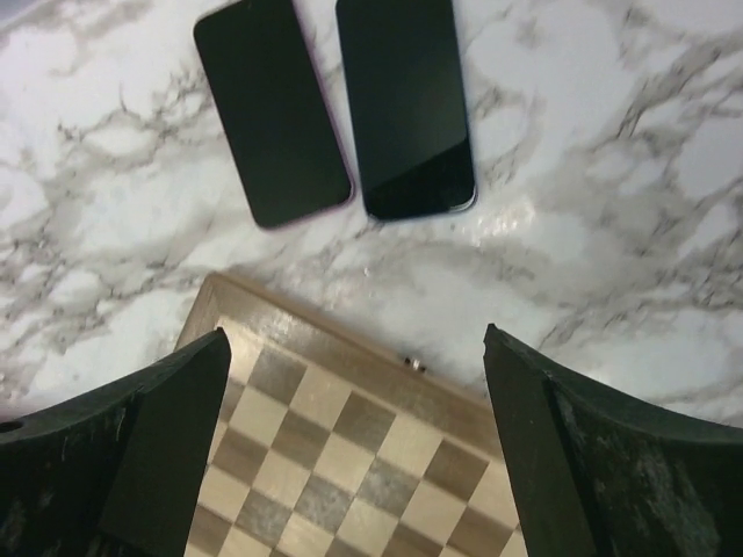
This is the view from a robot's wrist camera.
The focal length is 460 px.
Question: If a vertical line through the gripper splits the frame and I delete the piece holding the phone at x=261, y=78, is it the left or right piece that gets deleted?
Answer: left

Question: If the gripper must avoid moving toward the phone, should it shift left or right in the camera image?
Answer: right

